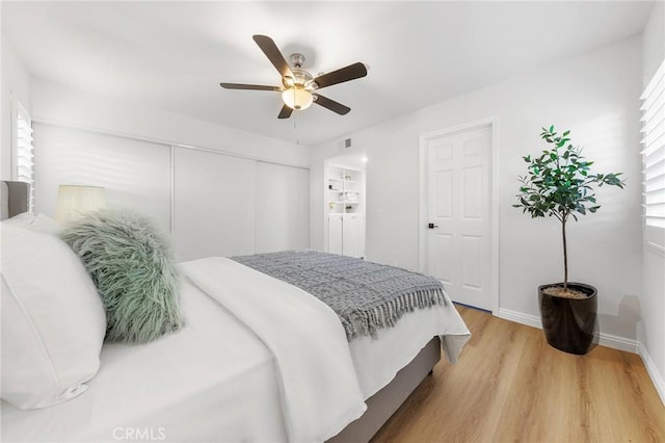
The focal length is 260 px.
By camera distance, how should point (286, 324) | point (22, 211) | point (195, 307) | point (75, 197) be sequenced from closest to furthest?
point (286, 324)
point (195, 307)
point (22, 211)
point (75, 197)

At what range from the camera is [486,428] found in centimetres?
129

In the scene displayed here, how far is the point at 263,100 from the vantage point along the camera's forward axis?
306 cm

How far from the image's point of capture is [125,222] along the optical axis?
95cm

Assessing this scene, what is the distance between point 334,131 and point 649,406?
13.4 ft

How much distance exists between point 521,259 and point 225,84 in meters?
3.12

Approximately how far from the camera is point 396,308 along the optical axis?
126 cm

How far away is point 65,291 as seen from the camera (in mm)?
664

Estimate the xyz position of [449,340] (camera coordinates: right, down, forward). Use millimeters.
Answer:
(758, 772, 1657)

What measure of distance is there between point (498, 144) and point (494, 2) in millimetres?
1315

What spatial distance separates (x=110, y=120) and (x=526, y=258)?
476cm

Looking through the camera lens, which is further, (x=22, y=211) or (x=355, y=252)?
(x=355, y=252)

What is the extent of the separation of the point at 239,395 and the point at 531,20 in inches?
108

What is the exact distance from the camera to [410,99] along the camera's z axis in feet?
9.83

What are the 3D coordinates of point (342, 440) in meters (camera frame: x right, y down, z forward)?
(0.04, 0.86, 1.01)

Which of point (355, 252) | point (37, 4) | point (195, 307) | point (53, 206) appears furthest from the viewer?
point (355, 252)

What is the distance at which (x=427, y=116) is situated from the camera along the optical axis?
320 cm

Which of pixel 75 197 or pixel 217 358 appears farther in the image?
pixel 75 197

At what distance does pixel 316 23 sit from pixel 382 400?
2374 millimetres

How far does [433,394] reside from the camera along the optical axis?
5.05 feet

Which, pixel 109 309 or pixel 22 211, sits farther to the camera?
pixel 22 211

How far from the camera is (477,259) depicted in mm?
2875

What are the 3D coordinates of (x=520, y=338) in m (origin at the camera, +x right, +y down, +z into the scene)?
(1.60, 1.00, 2.19)
